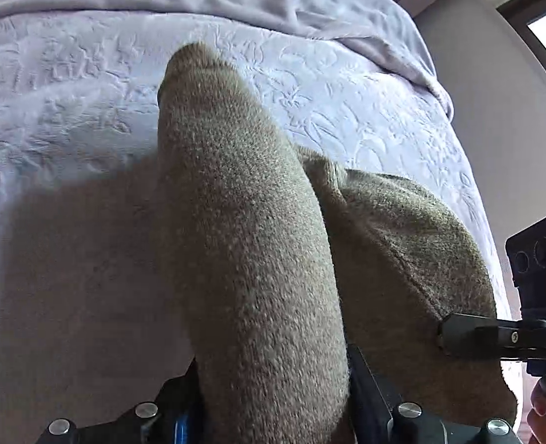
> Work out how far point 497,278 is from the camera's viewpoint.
0.431 metres.
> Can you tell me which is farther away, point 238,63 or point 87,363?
Point 238,63.
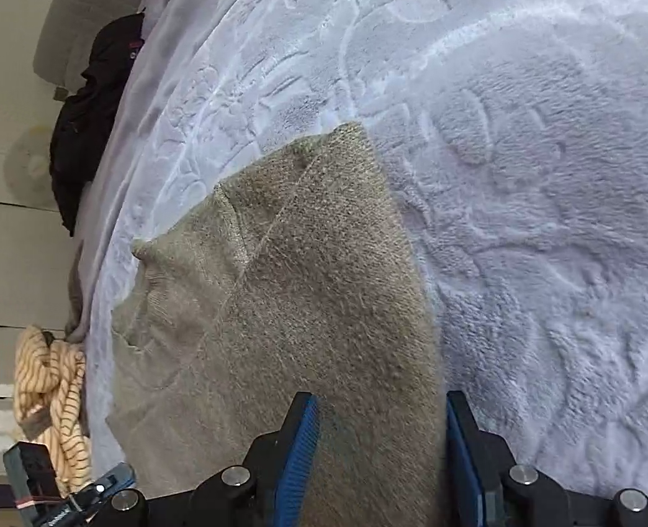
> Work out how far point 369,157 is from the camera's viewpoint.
0.111 metres.
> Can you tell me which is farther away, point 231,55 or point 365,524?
Point 231,55.
